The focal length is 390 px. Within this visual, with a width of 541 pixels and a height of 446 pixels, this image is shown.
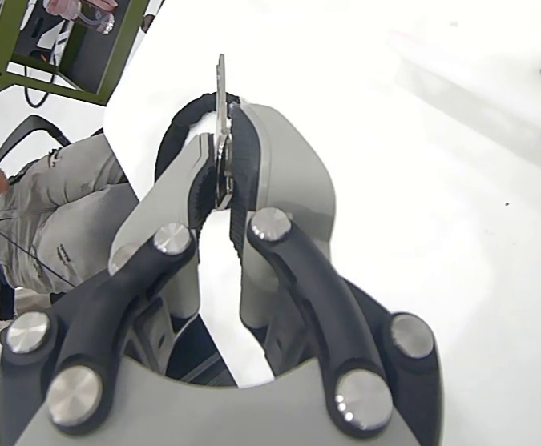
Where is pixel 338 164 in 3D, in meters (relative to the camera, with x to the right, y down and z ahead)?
(0.077, -0.068, 0.458)

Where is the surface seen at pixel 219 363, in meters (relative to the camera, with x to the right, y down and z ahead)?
(-0.132, 0.334, 1.005)

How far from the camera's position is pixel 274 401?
7.0 centimetres

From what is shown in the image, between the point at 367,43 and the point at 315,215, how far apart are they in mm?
403

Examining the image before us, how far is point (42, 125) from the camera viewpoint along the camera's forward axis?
0.982m

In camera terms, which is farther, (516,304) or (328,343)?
(516,304)

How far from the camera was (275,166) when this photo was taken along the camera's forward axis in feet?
0.326

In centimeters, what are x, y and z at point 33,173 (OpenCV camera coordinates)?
(-63.7, -12.2, 96.2)

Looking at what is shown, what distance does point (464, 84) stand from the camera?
355 mm

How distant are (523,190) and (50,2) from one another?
1.204 meters

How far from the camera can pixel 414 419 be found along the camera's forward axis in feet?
0.249

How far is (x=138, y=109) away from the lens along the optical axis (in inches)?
26.96

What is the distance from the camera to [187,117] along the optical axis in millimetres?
578

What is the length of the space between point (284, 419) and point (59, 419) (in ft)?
0.111

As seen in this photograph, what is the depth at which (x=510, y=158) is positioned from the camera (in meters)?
0.358

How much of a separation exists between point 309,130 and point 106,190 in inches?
24.06

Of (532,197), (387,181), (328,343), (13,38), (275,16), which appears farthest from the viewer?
(13,38)

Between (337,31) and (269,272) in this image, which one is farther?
(337,31)

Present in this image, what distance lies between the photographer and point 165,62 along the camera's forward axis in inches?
25.34

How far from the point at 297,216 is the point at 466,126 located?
0.345 meters

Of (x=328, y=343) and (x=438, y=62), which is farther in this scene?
(x=438, y=62)

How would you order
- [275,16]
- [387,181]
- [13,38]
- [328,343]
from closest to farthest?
[328,343] → [387,181] → [275,16] → [13,38]

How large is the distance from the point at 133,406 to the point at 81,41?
143.5 centimetres
